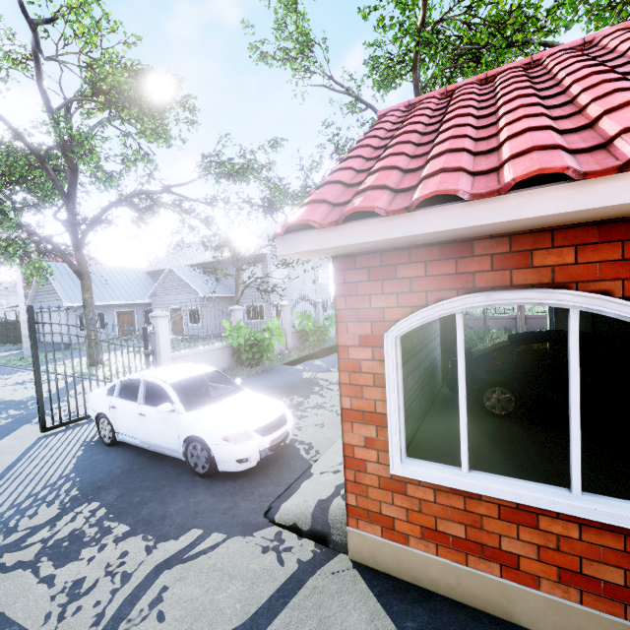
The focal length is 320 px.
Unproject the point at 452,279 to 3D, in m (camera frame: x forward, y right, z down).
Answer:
(2.59, 1.13, -0.29)

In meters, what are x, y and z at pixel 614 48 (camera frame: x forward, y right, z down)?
(3.38, 3.22, -2.86)

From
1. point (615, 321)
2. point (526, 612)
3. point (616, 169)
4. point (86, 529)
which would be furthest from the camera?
point (615, 321)

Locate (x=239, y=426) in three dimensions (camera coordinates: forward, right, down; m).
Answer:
(4.92, -1.18, 1.74)

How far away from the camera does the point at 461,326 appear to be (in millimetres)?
2588

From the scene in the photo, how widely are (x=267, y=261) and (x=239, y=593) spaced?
21.7 meters

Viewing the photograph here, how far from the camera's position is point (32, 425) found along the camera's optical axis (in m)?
7.78

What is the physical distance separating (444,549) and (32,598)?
3919 millimetres

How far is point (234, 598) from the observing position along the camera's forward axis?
2.92 metres

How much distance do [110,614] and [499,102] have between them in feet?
20.3

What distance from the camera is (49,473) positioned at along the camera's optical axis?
5.38 m

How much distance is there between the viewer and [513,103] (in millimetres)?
2969

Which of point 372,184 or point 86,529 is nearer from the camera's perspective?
point 372,184

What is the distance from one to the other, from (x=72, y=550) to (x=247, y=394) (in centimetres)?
311

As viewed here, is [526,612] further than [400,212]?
Yes

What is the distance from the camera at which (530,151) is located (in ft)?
6.70

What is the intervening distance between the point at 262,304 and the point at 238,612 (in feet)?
71.6

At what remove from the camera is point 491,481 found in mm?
2555

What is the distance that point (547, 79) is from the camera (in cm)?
345

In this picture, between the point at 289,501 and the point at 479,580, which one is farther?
the point at 289,501

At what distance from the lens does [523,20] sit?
10.5 m

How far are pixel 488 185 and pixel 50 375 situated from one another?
59.6 ft

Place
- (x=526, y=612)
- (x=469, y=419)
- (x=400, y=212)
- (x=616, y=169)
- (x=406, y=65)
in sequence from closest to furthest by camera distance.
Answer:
(x=616, y=169), (x=400, y=212), (x=526, y=612), (x=469, y=419), (x=406, y=65)
